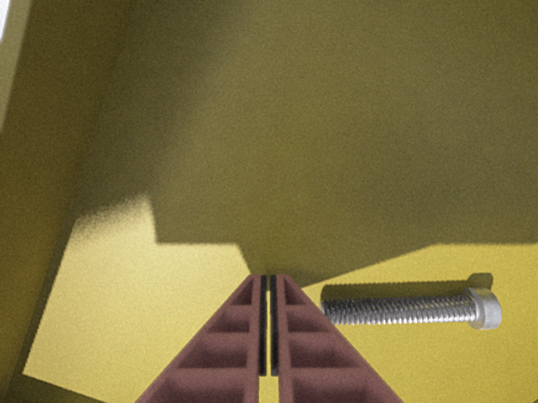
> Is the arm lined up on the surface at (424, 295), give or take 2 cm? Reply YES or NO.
NO
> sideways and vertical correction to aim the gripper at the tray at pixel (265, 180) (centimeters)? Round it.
left by 0, up by 3
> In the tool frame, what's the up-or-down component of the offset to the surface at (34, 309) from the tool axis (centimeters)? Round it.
down by 1
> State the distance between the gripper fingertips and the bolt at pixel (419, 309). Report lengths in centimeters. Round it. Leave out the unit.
5
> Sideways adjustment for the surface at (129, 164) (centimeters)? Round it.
left by 4
